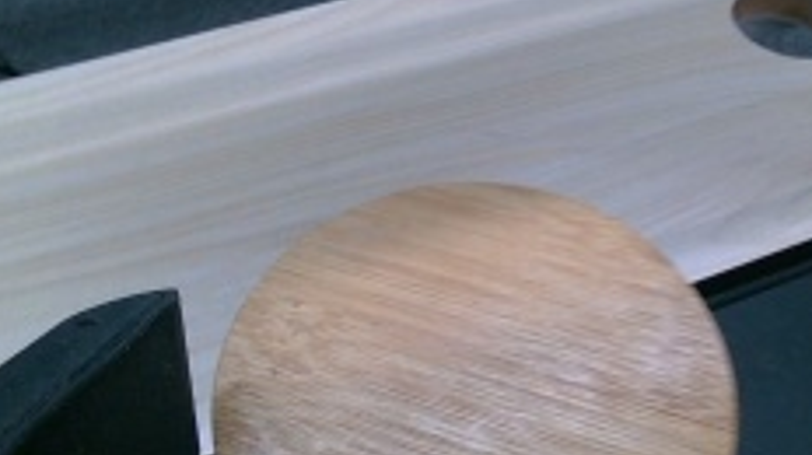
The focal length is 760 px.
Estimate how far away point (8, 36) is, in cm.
128.0
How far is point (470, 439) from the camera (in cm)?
9.6
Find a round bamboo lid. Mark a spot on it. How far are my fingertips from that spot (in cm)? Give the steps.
Where the fingertips would meet: pixel (551, 330), depth ≈ 11.4 cm
Round bamboo lid: pixel (477, 418), depth ≈ 9.8 cm
Ahead = object depth - fingertip depth = 9.8 - 11.4 = -1.6 cm
Right of the fingertips ≈ -1.1 cm
Down from the fingertips ≈ 1.0 cm
Distance = √(ahead² + right² + down²) = √((-1.6)² + (-1.1)² + 1.0²) = 2.2 cm
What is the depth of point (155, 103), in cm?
28.3
